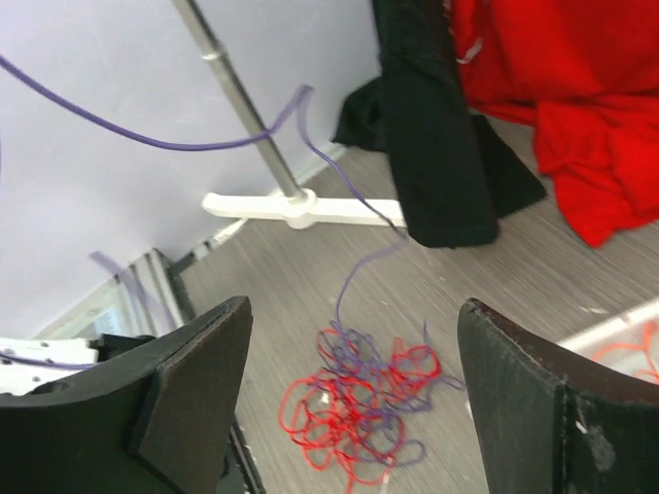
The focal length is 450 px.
Q1. The surface at <33, 359> is how far from the surface at <429, 318>? I need it in mm. Roughly is fine.
A1. About 382 millimeters

Q2. What's the depth to the surface at <550, 218>? I need it in mm. Roughly is fine.
A2. About 497 millimeters

Q3. If you stretched a string from the surface at <380, 383> straight to the surface at <311, 470>, how long would it be? I need it in mm. Roughly is fine.
A3. About 111 millimeters

Q4. what is distance between the surface at <525, 185> and the surface at <625, 399>
I need it in mm. Roughly is fine.
A4. About 518 millimeters

Q5. The surface at <33, 359> vs the surface at <525, 185>, which is nearer the lens?
A5. The surface at <33, 359>

Q6. Estimate the distance from the camera to the surface at <429, 318>. I need it in mm. Roughly is fine.
A6. About 490 millimeters

Q7. ok so the surface at <625, 399> and the surface at <311, 470>, which one is further away from the camera in this shot
A7. The surface at <311, 470>

Q8. Along the viewing direction, how far away is the surface at <380, 383>? I need it in mm. Roughly is fine.
A8. About 470 millimeters

